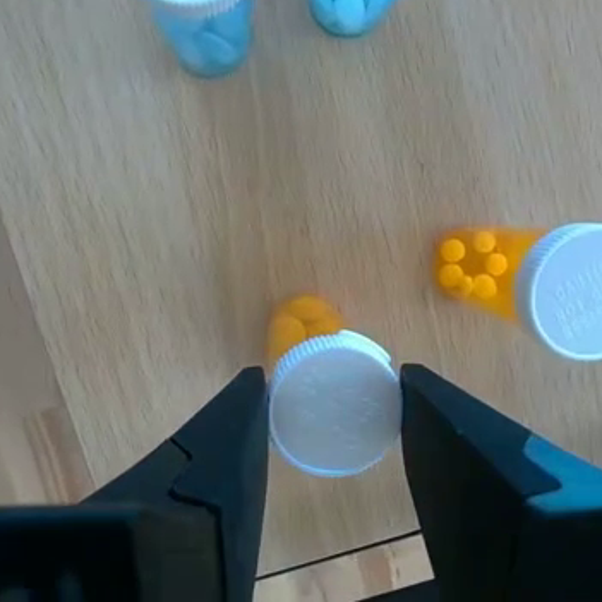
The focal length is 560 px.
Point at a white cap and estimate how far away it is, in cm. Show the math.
Location: (333, 379)
Endpoints: (335, 335), (335, 475)
Size in pixels = 475 - 335 = 140 px
Physical size ≈ 2.6 cm
Distance = focal length · physical size / size in pixels = 560 · 2.6 / 140 = 10.4 cm
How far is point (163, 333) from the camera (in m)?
0.16
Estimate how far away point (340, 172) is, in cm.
15.8
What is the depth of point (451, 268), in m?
0.16
